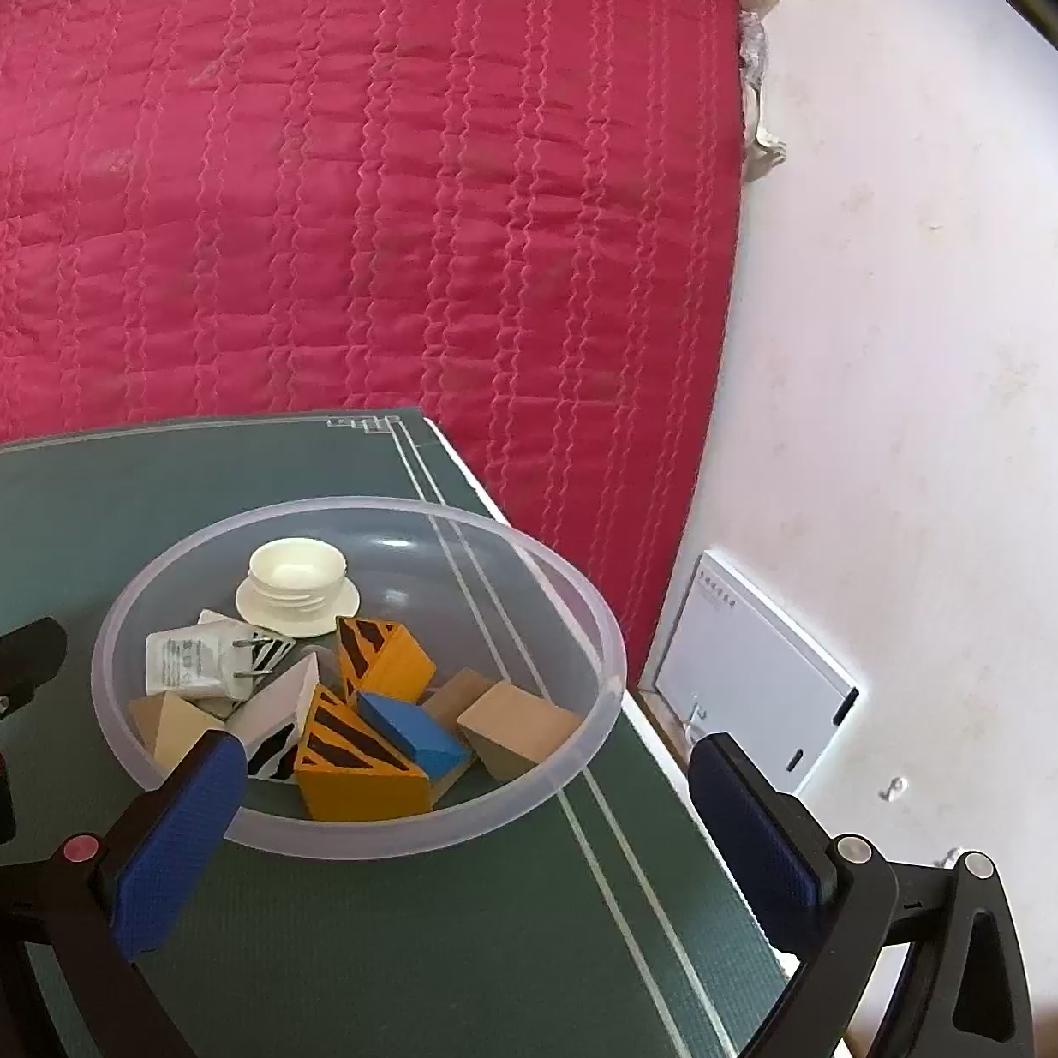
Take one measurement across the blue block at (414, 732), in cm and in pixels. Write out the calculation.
Actual span ≈ 3.8 cm
Edges: (368, 692), (454, 768)
Apparent span = √((454 - 368)² + (768 - 692)²) = 115 px
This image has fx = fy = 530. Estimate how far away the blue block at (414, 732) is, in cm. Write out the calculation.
Depth = focal length × actual span / apparent span = 530 × 3.8 / 115 = 17.5 cm
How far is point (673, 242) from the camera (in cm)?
62.7
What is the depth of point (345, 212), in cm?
51.8
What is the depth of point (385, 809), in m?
0.157
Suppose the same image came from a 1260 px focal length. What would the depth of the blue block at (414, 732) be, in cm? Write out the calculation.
Depth = focal length × actual span / apparent span = 1260 × 3.8 / 115 = 41.6 cm
